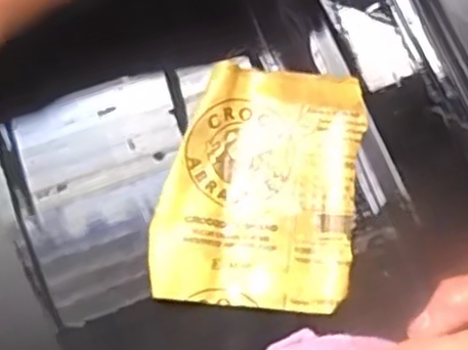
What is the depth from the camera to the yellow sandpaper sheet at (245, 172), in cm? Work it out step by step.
Opposite edges: (277, 69), (249, 308)
Physical size across the line of sight ~ 14.0 cm
Size in the image = sqrt((277 - 249)**2 + (308 - 69)**2) = 241 px
Focal length ~ 700 px
Distance from the camera = focal length * physical size / size in the image = 700 * 14.0 / 241 = 40.7 cm
